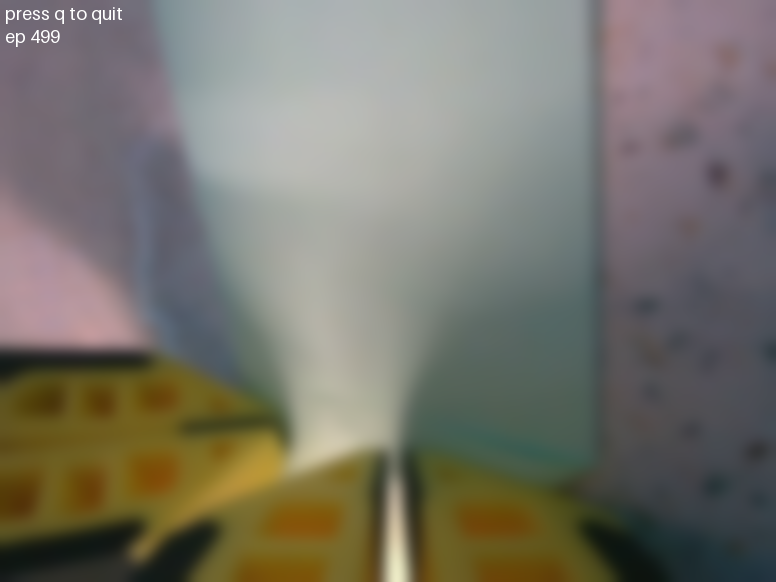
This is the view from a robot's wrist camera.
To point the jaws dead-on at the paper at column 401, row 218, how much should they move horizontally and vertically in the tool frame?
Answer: right 0.0 cm, up 4.8 cm
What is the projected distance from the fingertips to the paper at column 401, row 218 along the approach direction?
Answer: about 1.1 cm
